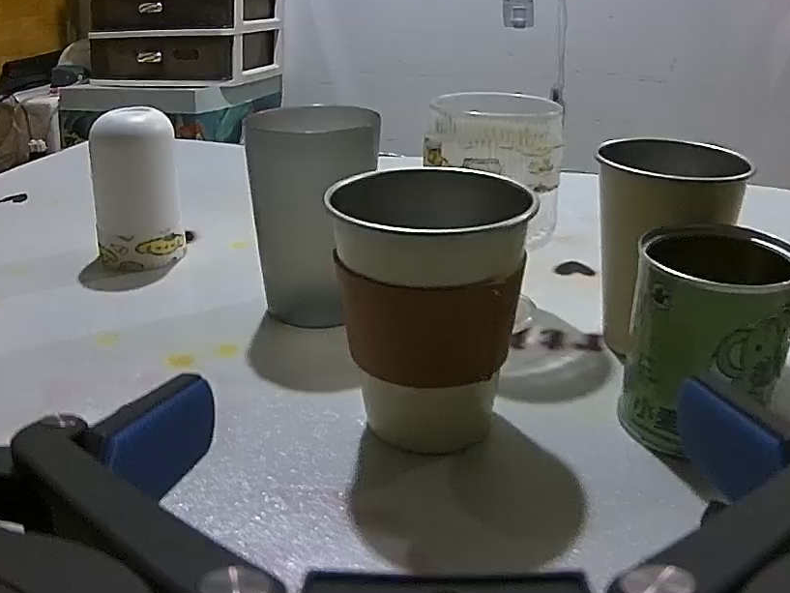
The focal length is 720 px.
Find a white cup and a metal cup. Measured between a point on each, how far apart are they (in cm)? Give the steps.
White cup: pixel (466, 244), depth ≈ 25.0 cm
Metal cup: pixel (718, 291), depth ≈ 25.9 cm
Difference in the image plane ≈ 9.8 cm
Depth difference = 25.9 − 25.0 = 0.9 cm
Total distance = √(difference in the image plane² + depth difference²) = √(9.8² + 0.9²) = 9.8 cm
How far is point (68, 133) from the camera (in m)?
1.22
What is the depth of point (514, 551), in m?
0.23
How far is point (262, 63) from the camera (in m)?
1.32
